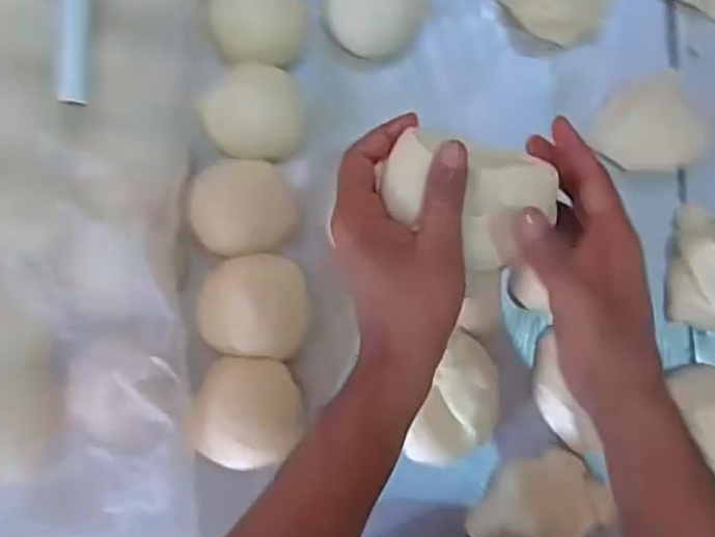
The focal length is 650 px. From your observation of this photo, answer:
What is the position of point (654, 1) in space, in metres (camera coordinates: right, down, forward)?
(0.292, -0.264, 0.595)

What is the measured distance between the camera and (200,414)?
1.922ft

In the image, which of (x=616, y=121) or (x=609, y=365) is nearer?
(x=609, y=365)

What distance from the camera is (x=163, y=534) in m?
0.58

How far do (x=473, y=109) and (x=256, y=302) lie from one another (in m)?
0.27

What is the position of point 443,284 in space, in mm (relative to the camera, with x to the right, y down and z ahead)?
(47, 8, 349)

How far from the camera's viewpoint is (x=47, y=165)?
589mm

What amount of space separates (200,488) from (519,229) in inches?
15.45

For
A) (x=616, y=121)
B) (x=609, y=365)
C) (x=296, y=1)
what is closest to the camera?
(x=609, y=365)

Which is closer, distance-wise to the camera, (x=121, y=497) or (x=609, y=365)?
(x=609, y=365)

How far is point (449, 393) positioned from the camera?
0.57m

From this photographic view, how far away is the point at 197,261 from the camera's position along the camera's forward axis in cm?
64.6

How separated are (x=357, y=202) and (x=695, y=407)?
0.39 m

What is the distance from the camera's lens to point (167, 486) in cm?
58.0

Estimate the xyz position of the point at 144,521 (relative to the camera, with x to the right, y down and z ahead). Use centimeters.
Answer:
(-16.7, 20.5, 58.4)

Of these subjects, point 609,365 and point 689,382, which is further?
point 689,382

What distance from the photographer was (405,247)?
345mm

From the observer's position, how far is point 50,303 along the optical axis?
1.936ft

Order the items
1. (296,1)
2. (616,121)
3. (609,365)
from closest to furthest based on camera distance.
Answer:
(609,365)
(616,121)
(296,1)

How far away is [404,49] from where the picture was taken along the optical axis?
1.971 feet

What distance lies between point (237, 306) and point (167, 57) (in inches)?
8.68

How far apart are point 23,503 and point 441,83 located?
493 millimetres

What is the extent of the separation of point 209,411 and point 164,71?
28.9 cm
